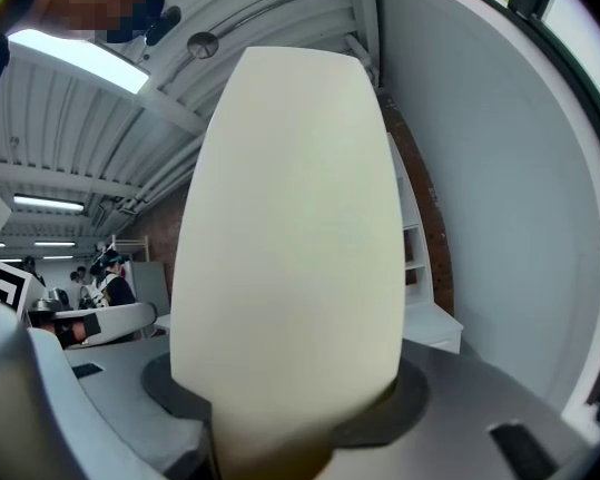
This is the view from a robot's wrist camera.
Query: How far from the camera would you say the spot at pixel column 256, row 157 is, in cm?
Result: The estimated depth of the spot at pixel column 256, row 157 from the camera is 6.0 cm.
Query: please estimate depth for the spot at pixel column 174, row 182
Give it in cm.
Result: From the lens, the spot at pixel column 174, row 182 is about 192.0 cm away.
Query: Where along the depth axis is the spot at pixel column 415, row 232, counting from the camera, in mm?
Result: The spot at pixel column 415, row 232 sits 1026 mm from the camera.
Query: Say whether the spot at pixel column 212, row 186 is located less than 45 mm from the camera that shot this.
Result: No.
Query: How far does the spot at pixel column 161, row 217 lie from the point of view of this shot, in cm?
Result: From where the picture was taken, the spot at pixel column 161, row 217 is about 228.9 cm away.
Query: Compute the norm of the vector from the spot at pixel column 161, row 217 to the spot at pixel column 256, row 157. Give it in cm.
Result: The actual distance between the spot at pixel column 161, row 217 and the spot at pixel column 256, row 157 is close to 321.8 cm.
